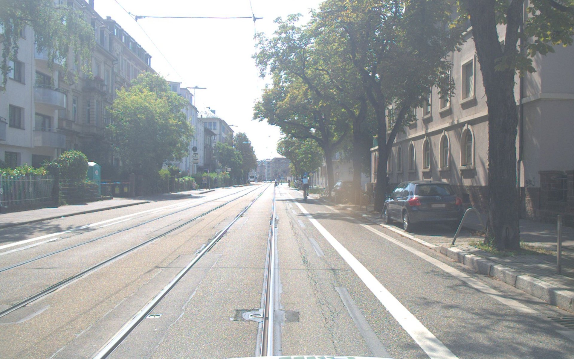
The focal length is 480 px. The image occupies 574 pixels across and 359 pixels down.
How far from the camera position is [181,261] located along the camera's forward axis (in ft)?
29.5

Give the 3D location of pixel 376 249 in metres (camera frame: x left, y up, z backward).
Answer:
(-1.90, -1.57, -10.86)

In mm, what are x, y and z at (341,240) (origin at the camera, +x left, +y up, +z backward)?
(-1281, -1559, -12450)

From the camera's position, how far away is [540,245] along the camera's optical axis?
32.9ft

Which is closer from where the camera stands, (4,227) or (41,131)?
(4,227)

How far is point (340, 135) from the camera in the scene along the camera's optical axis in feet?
152

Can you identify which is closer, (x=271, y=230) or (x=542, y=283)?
(x=542, y=283)

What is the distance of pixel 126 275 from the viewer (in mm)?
7587

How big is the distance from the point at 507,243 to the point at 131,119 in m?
35.8

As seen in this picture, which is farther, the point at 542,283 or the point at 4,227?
the point at 4,227

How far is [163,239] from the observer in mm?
12217

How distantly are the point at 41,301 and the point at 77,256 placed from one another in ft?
11.9

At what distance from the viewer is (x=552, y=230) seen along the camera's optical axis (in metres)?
13.5

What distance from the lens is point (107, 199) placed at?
3217 centimetres

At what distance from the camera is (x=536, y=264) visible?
8359 millimetres

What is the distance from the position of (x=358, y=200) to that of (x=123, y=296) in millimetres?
22716

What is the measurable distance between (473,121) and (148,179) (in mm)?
29793

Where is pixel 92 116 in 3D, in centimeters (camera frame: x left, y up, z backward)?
(1779, 507, -4304)

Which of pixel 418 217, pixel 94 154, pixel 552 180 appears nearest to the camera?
pixel 418 217

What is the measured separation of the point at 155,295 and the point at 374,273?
364 cm

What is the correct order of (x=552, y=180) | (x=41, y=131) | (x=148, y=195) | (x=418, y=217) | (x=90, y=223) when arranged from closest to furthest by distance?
1. (x=418, y=217)
2. (x=552, y=180)
3. (x=90, y=223)
4. (x=41, y=131)
5. (x=148, y=195)

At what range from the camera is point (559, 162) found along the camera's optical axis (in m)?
16.3

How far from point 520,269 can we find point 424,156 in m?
21.9
